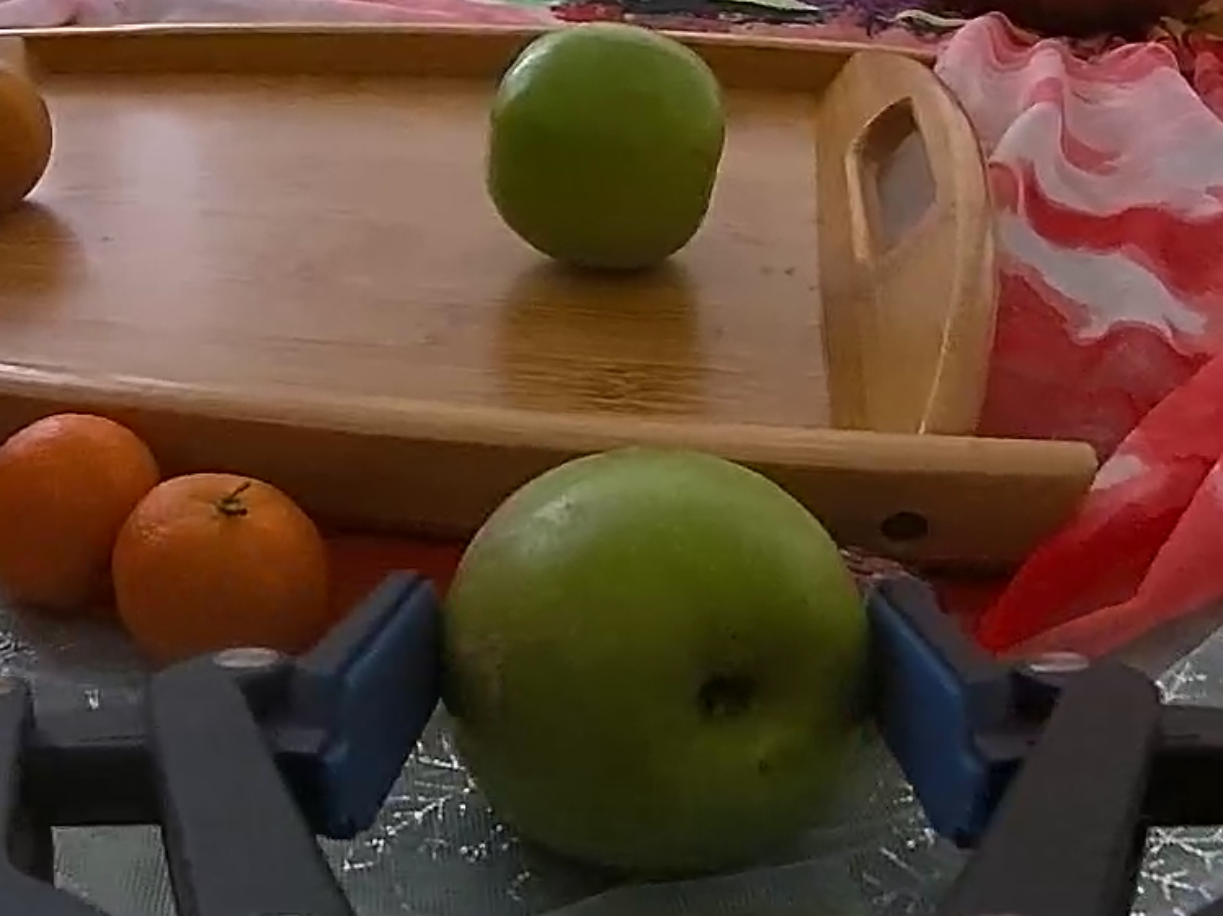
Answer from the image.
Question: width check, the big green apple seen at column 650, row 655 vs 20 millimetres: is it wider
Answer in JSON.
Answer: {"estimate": true}

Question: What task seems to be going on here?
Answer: A gripper seems to be picking up or placing a green apple next to a wooden tray.

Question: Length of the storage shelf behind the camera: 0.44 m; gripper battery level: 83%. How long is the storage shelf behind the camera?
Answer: 0.44 m

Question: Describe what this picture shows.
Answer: A gripper with blue pads is around a green apple in front of a wooden tray holding another green apple and part of an orange fruit, with two more orange fruits at the left and red and white cloth at the right.

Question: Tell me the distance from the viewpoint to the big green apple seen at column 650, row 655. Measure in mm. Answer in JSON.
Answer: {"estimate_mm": 116}

